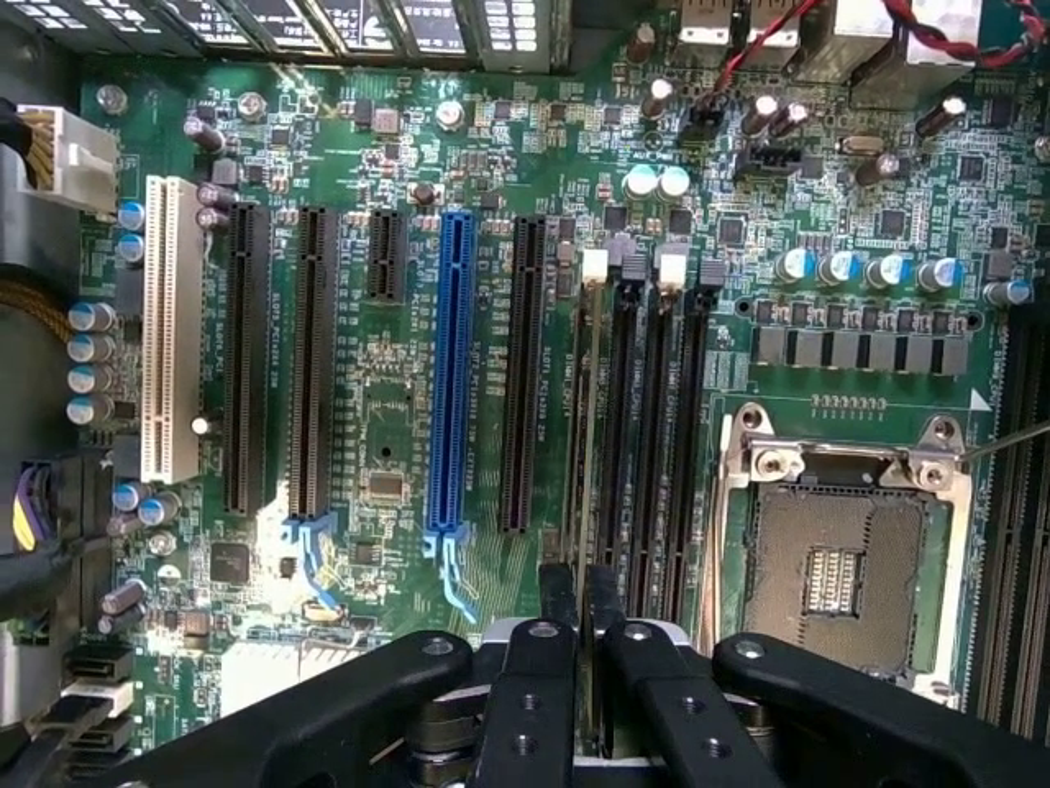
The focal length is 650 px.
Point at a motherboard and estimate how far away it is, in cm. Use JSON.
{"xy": [504, 324], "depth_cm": 18.8}
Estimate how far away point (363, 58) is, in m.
0.184
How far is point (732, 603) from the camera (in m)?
0.192
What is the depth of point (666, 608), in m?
0.189
